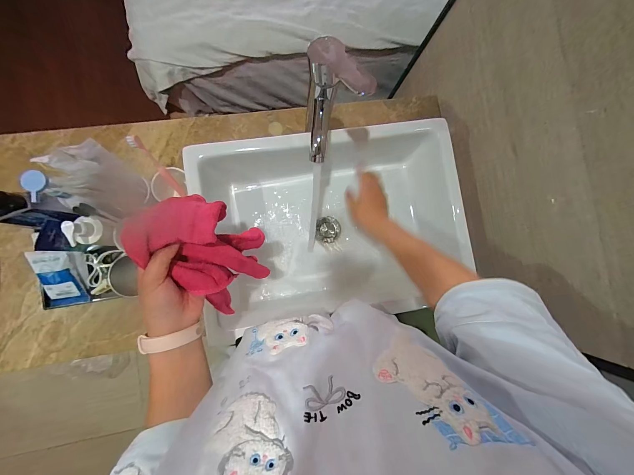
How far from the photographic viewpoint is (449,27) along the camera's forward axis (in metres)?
0.613

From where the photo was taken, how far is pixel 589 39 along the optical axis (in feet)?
1.160

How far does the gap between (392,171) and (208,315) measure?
49.5 centimetres

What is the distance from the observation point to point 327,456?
17.3 centimetres

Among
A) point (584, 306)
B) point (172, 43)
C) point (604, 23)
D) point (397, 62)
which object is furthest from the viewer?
point (397, 62)

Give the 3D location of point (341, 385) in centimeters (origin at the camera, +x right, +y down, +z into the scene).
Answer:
(2.0, 11.8, 21.3)

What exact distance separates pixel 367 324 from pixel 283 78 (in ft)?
2.786

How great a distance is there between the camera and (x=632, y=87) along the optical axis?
1.044 feet

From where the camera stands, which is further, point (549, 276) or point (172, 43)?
point (172, 43)

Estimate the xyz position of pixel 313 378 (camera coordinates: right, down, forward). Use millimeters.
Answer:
(-3, 119, 223)

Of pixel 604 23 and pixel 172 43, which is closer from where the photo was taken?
pixel 604 23

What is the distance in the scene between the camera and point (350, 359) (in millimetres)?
233

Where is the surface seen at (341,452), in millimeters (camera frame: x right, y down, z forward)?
(16, 140, 173)

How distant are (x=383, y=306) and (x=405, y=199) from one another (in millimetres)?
265

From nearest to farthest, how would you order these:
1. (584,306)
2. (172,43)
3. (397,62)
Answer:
1. (584,306)
2. (172,43)
3. (397,62)

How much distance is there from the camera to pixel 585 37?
35.8cm

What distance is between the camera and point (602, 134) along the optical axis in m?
0.357

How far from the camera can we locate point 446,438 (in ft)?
0.523

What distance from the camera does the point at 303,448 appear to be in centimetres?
17.9

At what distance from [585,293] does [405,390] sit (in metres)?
0.406

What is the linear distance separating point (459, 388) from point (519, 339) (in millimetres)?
100

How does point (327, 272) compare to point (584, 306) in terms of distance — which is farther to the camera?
point (327, 272)

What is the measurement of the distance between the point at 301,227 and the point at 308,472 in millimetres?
463
